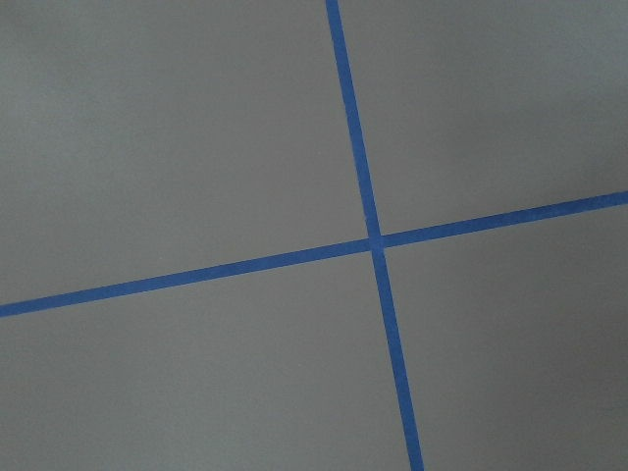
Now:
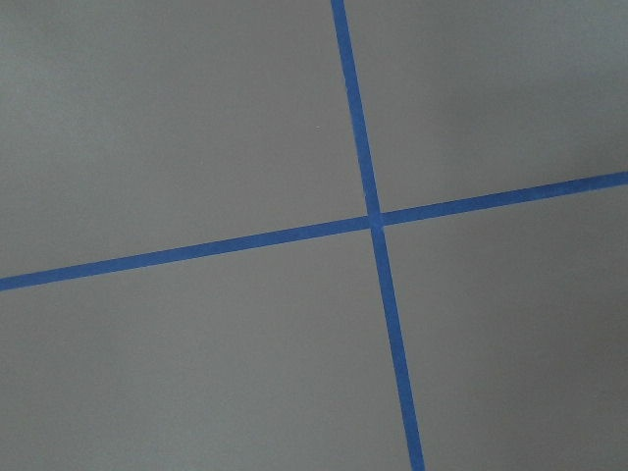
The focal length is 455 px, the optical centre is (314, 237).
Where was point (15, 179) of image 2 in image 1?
[26, 206]
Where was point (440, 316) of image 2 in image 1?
[440, 336]
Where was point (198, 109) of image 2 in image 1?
[203, 136]
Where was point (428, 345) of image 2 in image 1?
[429, 365]
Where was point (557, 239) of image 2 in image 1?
[555, 260]
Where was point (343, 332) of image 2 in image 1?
[346, 352]
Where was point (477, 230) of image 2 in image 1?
[475, 251]
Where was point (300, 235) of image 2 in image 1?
[303, 257]
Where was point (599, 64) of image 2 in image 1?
[592, 88]
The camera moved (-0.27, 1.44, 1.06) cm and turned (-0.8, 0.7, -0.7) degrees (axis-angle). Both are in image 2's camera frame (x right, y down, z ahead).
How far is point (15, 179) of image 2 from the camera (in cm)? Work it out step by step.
In image 1: (26, 206)
Lens distortion: small
With the camera's turn undone = (26, 206) rotated by (0.8, -0.7, 0.7) degrees = (18, 196)
Shift in y = 196 - 179 = 17 px
Pixels from centre = 196 - 237 = -41 px
Depth = (focal length × move down - pixels from centre × move ahead) / shift = (455 × 1.44 - (-41) × 1.06) / 17 = (655.2 - (-43.46)) / 17 = 698.66 / 17 = 41.1 cm
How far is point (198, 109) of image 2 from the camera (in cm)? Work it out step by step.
In image 1: (203, 136)
Lens distortion: small
With the camera's turn undone = (203, 136) rotated by (0.8, -0.7, 0.7) degrees = (198, 128)
Shift in y = 128 - 109 = 19 px
Pixels from centre = 128 - 237 = -109 px
Depth = (focal length × move down - pixels from centre × move ahead) / shift = (455 × 1.44 - (-109) × 1.06) / 19 = (655.2 - (-115.54)) / 19 = 770.74 / 19 = 40.6 cm
